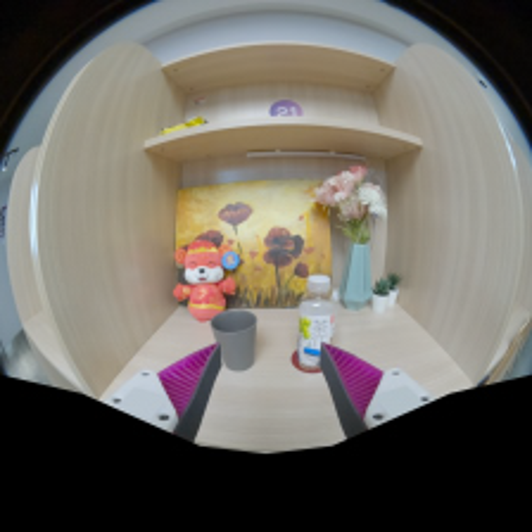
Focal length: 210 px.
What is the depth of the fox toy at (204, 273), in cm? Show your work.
Actual span ~ 21.4 cm
Opposite edges: (198, 319), (209, 244)
Span in pixels = sqrt((209 - 198)**2 + (319 - 244)**2) = 76 px
Depth = focal length * actual span / span in pixels = 210 * 21.4 / 76 = 59.1 cm
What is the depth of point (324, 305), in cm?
32.5
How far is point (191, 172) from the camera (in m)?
0.661
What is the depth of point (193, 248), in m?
0.562
